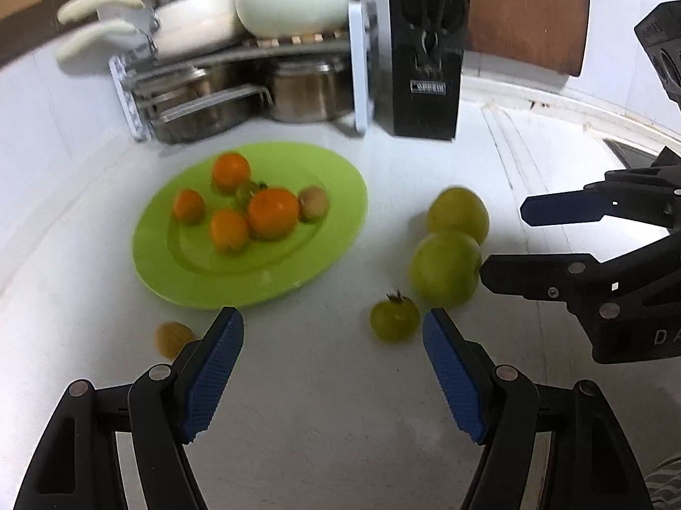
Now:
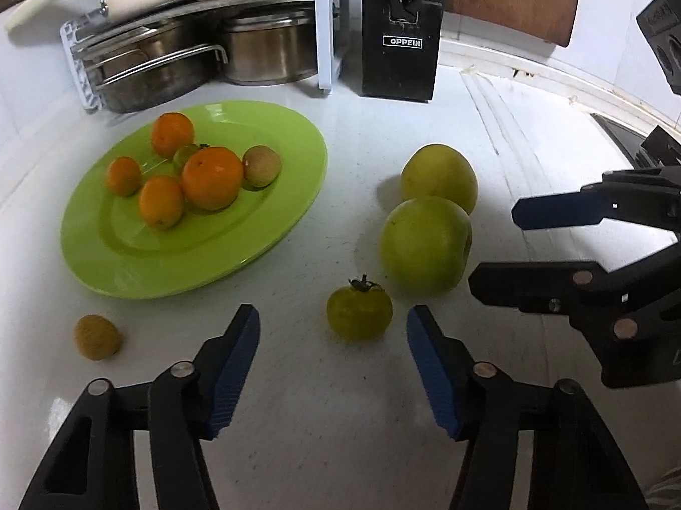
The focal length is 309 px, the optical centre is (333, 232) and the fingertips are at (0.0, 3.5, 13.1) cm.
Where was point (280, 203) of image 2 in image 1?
[330, 234]
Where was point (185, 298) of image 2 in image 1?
[252, 311]
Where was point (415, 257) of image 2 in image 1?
[437, 279]
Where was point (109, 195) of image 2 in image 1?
[174, 221]
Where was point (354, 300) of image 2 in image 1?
[391, 309]
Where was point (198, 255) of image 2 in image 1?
[264, 276]
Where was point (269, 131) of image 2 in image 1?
[315, 171]
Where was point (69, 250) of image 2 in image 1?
[145, 267]
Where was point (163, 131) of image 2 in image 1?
[224, 169]
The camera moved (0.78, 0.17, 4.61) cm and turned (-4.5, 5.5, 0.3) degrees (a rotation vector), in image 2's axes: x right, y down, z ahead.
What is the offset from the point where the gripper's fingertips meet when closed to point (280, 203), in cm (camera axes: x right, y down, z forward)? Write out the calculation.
In image 1: (330, 234)
Lens distortion: small
Without the rotation = (330, 234) rotated by (4.5, -5.5, -0.3) degrees = (300, 210)
Shift in x = 300 - 280 = 20 px
Pixels from centre = 300 - 333 = -33 px
Depth = (focal length × move right - pixels from centre × move ahead) / shift = (309 × 0.78 - (-33) × 4.61) / 20 = (241.02 - (-152.13)) / 20 = 393.15 / 20 = 19.7 cm
Right of the camera = (x - centre x) × depth / focal length = (280 - 333) × 19.7 / 309 = -3.4 cm
Down from the camera = (y - centre y) × depth / focal length = (203 - 232) × 19.7 / 309 = -1.8 cm
From the fingertips = (right, down, depth) - fingertips = (-3.4, -1.8, 19.7) - (0.0, 3.5, 13.1) = (-3.4, -5.3, 6.6) cm
Between the fingers? no
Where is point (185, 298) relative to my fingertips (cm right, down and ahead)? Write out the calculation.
In image 1: (252, 311)
Lens distortion: too large to triangulate
Depth by eye ≈ 15.7 cm
Right of the camera ≈ -8.4 cm
Down from the camera ≈ 3.8 cm
From the fingertips = (right, down, depth) - fingertips = (-8.4, 3.8, 15.7) - (0.0, 3.5, 13.1) = (-8.4, 0.3, 2.6) cm
Between the fingers? no
